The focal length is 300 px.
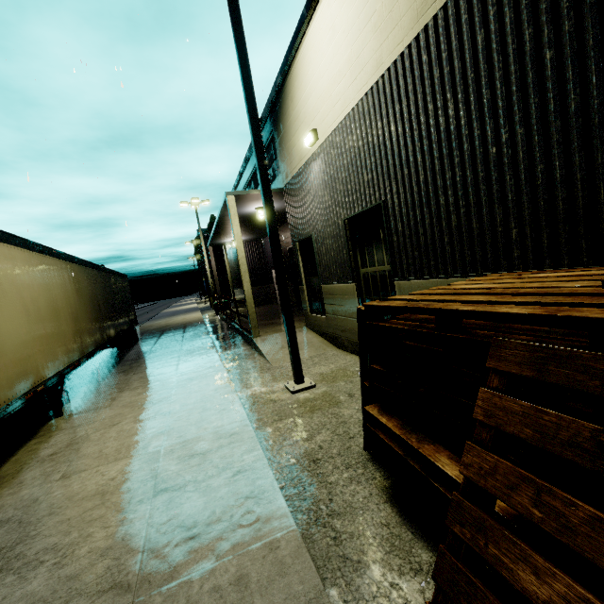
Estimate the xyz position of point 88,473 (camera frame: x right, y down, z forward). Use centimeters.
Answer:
(-279, 224, 395)

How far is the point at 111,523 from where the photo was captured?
2.97 meters

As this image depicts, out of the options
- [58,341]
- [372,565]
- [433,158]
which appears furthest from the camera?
[58,341]

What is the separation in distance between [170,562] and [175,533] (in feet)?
0.95

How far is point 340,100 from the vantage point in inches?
250

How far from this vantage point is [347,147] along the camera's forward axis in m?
6.42

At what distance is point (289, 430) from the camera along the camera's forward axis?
4.62 metres

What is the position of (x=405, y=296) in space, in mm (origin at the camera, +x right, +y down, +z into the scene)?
(1035, -52, 3025)

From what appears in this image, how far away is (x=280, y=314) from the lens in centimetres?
1572

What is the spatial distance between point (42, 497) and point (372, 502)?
151 inches

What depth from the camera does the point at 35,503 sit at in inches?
137

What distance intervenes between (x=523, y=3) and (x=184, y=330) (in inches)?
685

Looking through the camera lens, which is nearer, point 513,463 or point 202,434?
point 513,463

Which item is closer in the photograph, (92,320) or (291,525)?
(291,525)

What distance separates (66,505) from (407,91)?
7064mm

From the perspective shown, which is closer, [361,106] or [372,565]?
[372,565]

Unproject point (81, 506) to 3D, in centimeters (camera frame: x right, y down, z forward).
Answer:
(-241, 223, 330)

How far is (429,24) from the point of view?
406cm

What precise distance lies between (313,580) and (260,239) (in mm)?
21326

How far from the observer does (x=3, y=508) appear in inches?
138

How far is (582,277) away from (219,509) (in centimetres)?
376

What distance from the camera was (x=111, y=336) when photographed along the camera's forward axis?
35.9 feet

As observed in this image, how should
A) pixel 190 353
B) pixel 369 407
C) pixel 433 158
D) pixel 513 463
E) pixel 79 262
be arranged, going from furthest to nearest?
pixel 190 353 → pixel 79 262 → pixel 433 158 → pixel 369 407 → pixel 513 463
